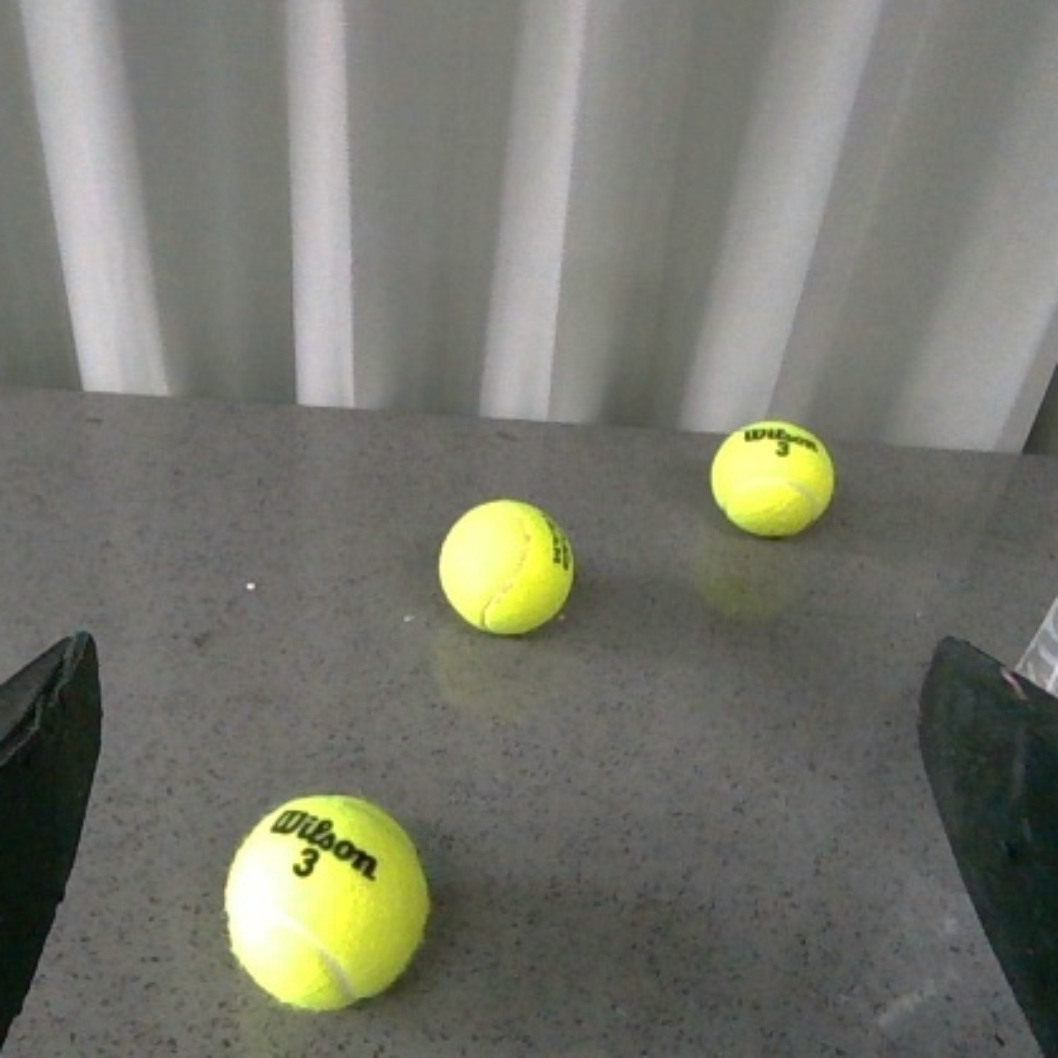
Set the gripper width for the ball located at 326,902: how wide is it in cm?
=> 6.8
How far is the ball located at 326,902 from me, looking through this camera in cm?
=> 31.4
